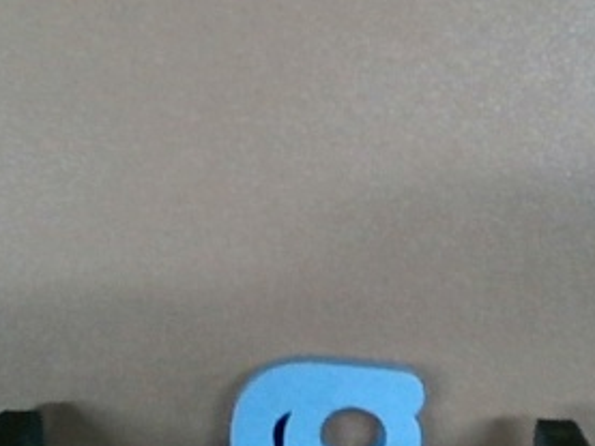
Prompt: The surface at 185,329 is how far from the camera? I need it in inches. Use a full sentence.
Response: Judging by eye, the surface at 185,329 is 6.1 in from the camera.

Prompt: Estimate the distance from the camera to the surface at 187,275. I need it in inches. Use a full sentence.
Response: The surface at 187,275 lies at roughly 6.1 in from the camera.

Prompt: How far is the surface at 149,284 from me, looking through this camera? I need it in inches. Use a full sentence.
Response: From where the picture was taken, the surface at 149,284 is about 6.1 in away.

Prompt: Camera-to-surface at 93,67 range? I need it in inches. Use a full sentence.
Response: Relative to the camera, the surface at 93,67 sits at a depth of 6.1 in.

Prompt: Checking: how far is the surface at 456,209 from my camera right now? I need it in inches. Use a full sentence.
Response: The photo places the surface at 456,209 at a depth of 6.1 in.

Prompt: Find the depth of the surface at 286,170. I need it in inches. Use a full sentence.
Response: The surface at 286,170 has a depth from the camera of 6.1 in.

